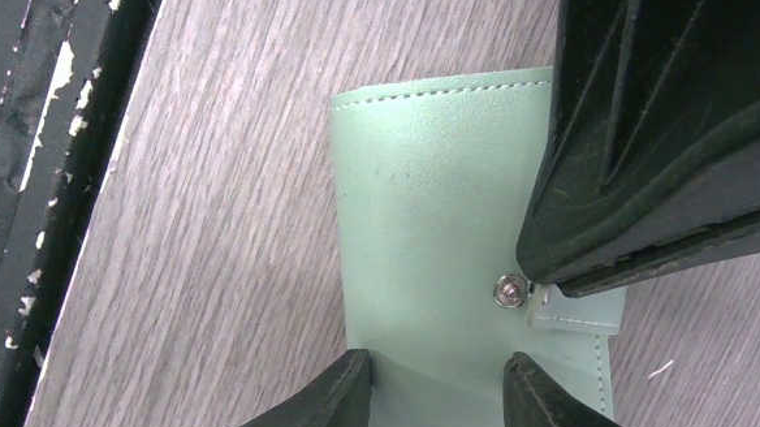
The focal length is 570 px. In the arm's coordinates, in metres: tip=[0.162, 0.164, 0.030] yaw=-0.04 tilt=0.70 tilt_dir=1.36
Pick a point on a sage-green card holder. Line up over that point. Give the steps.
Sage-green card holder: at (437, 138)
Spot straight below the gripper: (433, 364)
Error right in the picture: about 0.002 m
Error up in the picture: about 0.057 m
Picture right, in the arm's axes = (cos(yaw), sin(yaw)) = (cos(-0.04), sin(-0.04)) = (0.999, -0.040)
Picture up, in the arm's axes = (-sin(yaw), cos(yaw)) = (0.040, 0.999)
Move = error right * picture right + error up * picture up = 0.002 * (0.999, -0.040) + 0.057 * (0.040, 0.999) = (0.004, 0.057) m
Target = tip + move = (0.162, 0.164) + (0.004, 0.057) = (0.166, 0.221) m
Distance to move = sqrt(0.004^2 + 0.057^2) = 0.057 m
Lined up before moving (within 0.02 m)? 0.057 >= 0.02, so no
